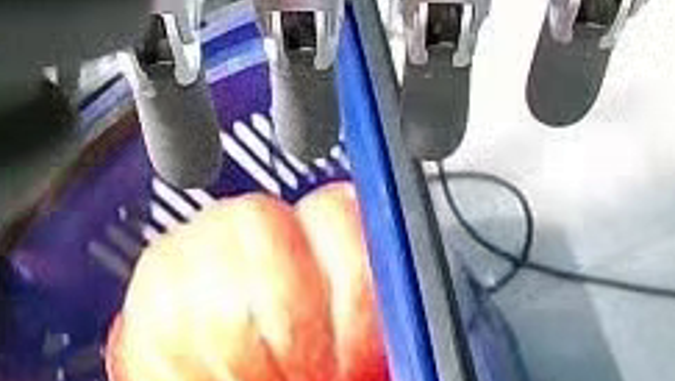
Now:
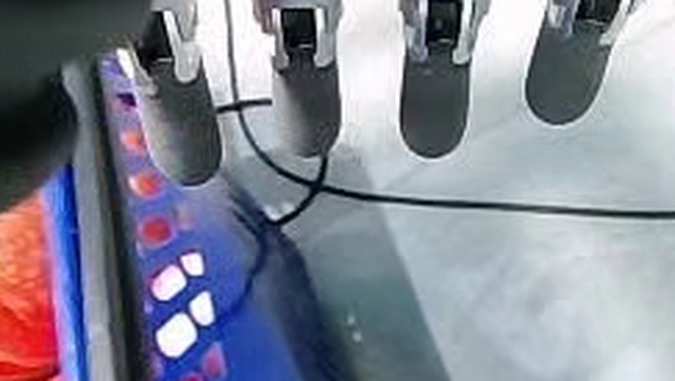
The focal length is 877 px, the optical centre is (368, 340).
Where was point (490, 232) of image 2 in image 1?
out of view
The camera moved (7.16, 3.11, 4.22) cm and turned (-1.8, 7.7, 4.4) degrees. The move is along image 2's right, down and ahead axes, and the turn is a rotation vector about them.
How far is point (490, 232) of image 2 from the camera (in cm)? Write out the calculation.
Same point in image 1: out of view, so can't triangulate
Estimated depth ≈ 66.4 cm
